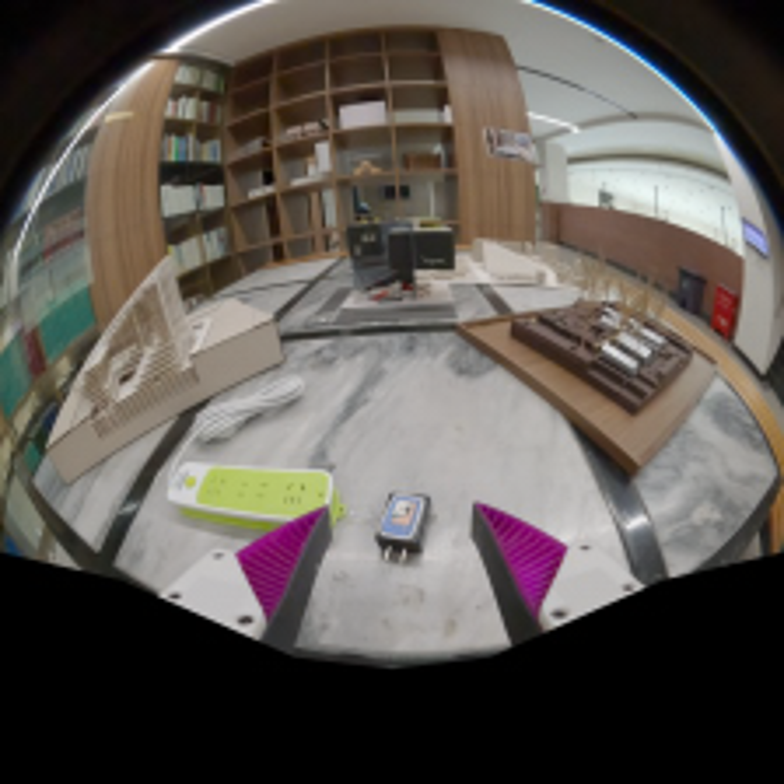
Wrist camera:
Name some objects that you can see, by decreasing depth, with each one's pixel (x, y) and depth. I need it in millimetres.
white architectural model: [505, 260]; 1024 mm
brown architectural model: [624, 358]; 389 mm
white coiled cable: [222, 421]; 368 mm
wooden board: [631, 439]; 297 mm
green white power strip: [208, 491]; 261 mm
black power adapter: [400, 533]; 226 mm

